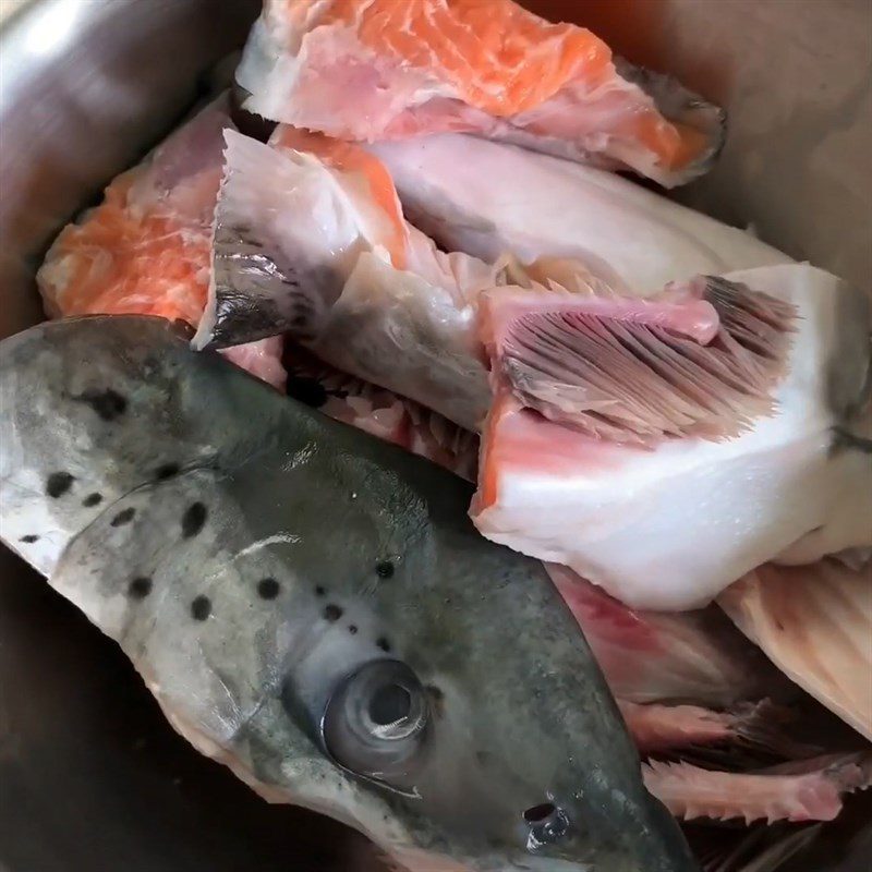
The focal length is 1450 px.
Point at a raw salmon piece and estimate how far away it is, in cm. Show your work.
Pixel: (559, 213)
Opposite edges: (370, 150), (788, 262)
Apparent size = sqrt((788 - 370)^2 + (262 - 150)^2) = 433 px
True size: about 8.5 cm
Distance from the camera = focal length * true size / apparent size = 1450 * 8.5 / 433 = 28.5 cm
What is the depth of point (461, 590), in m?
0.246
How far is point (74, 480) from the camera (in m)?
0.252
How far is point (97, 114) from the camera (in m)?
0.286
